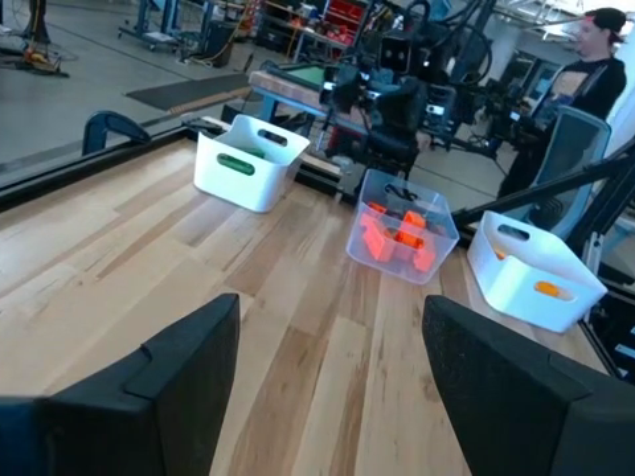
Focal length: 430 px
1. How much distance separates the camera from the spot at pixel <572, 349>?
22.9 inches.
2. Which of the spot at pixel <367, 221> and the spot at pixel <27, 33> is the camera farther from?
The spot at pixel <27, 33>.
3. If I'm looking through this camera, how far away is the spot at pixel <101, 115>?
25.4 inches.
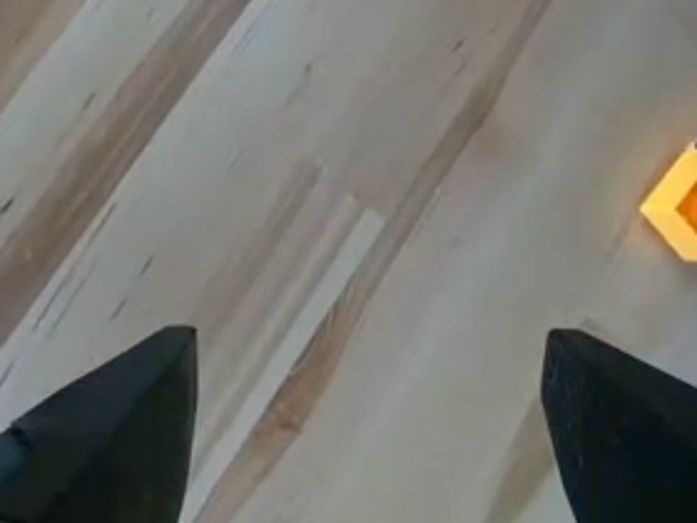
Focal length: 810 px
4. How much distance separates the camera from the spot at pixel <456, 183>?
12.3 inches.
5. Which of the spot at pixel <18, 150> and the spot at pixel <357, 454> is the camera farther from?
The spot at pixel <357, 454>.
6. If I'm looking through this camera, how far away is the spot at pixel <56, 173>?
10.3 inches.
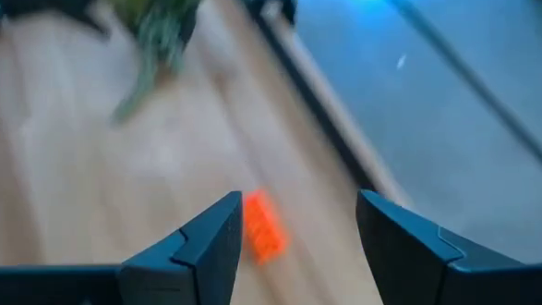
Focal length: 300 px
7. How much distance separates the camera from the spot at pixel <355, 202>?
13.6 inches.
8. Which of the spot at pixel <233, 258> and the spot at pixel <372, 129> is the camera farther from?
The spot at pixel <372, 129>.
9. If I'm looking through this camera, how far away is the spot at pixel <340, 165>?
14.3 inches.
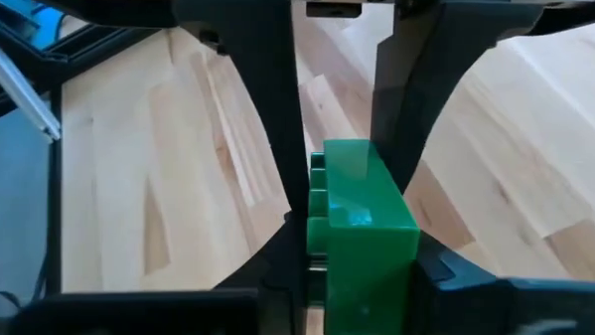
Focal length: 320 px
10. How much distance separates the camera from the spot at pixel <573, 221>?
9.5 inches.
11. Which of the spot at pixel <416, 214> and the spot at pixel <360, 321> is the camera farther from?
The spot at pixel <416, 214>.
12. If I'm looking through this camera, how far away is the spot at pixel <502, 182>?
10.6 inches.
